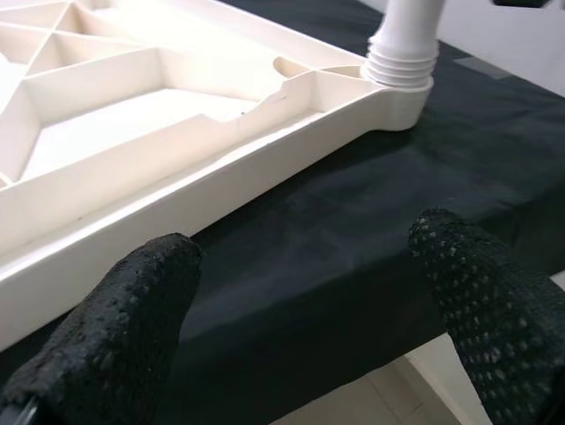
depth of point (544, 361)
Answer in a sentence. The z-distance from the camera to point (544, 361) is 5.6cm.
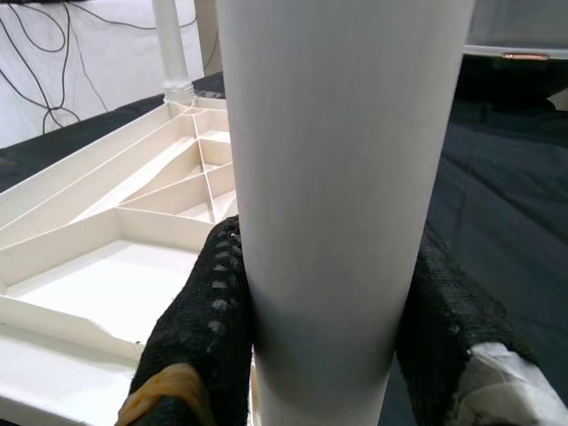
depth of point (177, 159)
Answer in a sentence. The z-distance from the camera to point (177, 159) is 36.0cm.
